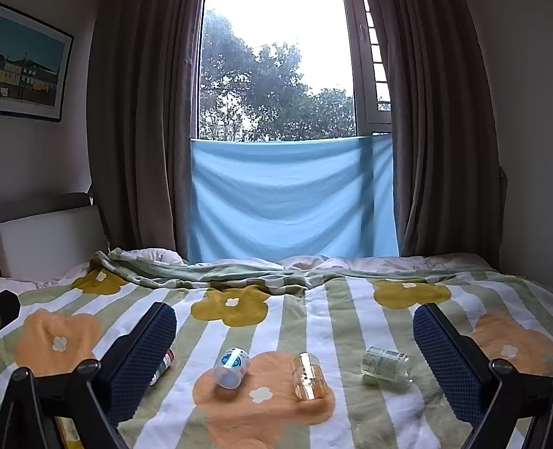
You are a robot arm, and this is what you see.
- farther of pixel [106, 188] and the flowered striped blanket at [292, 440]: pixel [106, 188]
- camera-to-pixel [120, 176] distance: 1.3 m
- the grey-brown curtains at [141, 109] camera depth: 1.1 m
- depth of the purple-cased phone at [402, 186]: purple-cased phone not visible
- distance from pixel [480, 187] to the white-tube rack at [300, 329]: not in the image
